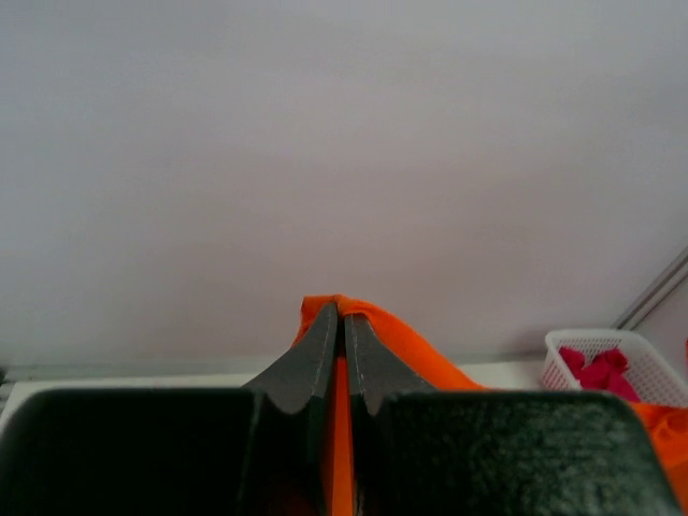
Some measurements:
Point column 266, row 82 has a depth from the camera of 43.4 centimeters.
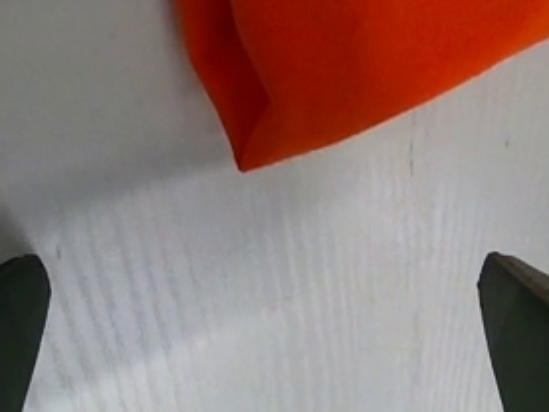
Point column 512, row 220 has a depth from the camera of 22.8 centimeters.
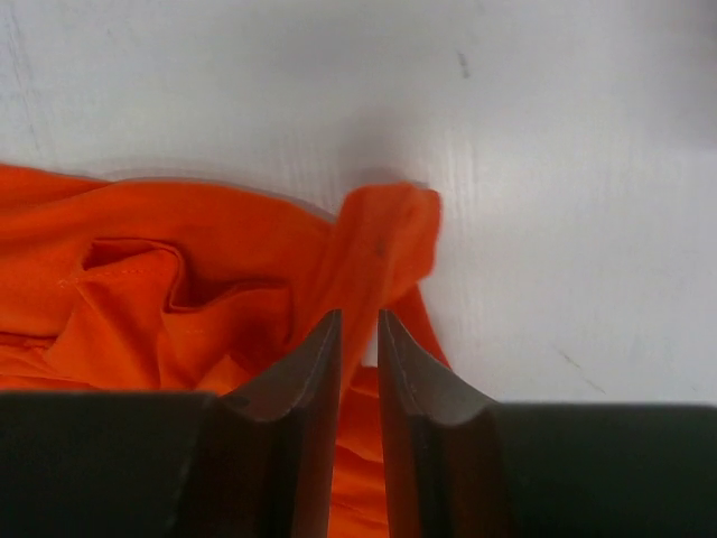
Point column 206, row 308 has a depth from the camera of 20.1 centimeters.
